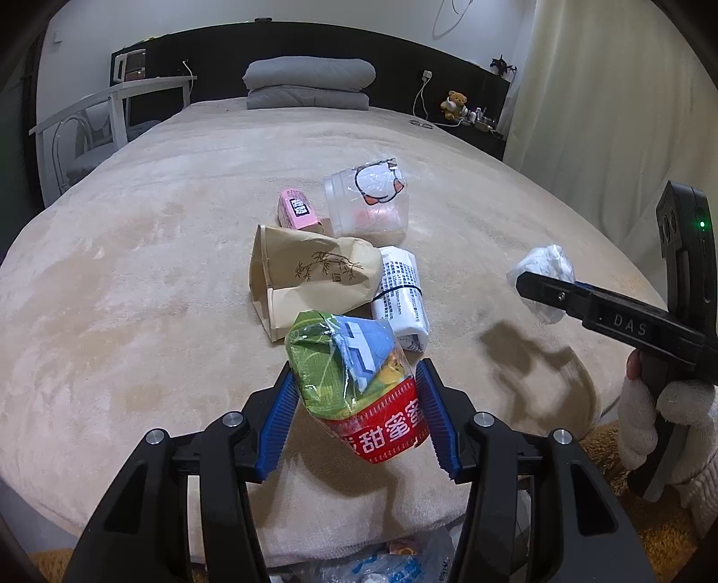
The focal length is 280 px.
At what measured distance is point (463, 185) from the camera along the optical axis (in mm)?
494

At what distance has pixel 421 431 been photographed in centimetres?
10.5

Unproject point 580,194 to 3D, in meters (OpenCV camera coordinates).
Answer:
(1.214, -0.582, 1.088)

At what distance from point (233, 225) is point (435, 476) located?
0.937ft

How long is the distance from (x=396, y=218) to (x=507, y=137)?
2144 millimetres

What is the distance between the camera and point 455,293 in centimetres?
24.2

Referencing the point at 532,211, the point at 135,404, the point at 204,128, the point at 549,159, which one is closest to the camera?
the point at 135,404

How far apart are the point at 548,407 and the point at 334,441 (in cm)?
17.9

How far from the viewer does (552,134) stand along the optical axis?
48.12 inches

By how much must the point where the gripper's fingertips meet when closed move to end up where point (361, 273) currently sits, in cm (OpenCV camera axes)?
(0.1, -5.2, 5.4)

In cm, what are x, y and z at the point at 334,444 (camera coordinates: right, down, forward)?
(-1.6, 8.5, 14.7)

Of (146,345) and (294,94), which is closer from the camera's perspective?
(146,345)

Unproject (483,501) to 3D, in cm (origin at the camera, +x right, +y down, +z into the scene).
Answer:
(2.8, 4.6, 4.6)

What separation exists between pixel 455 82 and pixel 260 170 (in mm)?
2095

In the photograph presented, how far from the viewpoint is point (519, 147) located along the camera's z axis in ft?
5.087

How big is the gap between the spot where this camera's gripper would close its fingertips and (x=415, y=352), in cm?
8.4

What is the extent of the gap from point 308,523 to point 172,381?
0.397 feet

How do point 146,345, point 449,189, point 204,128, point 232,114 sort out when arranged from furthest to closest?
point 232,114 > point 204,128 > point 449,189 > point 146,345

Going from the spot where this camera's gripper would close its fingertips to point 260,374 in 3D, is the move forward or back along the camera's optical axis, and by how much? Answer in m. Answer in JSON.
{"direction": "forward", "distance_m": 0.036}

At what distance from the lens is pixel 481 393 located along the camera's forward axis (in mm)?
187

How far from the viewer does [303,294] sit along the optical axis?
0.618ft

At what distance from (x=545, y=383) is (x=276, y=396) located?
22.6 centimetres

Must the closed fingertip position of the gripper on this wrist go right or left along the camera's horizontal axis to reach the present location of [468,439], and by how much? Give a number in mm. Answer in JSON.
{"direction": "right", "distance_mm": 32}

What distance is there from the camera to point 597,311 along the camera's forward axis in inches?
4.30

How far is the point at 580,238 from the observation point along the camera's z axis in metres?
0.499

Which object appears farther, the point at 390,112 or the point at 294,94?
the point at 390,112

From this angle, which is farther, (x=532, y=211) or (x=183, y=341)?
(x=532, y=211)
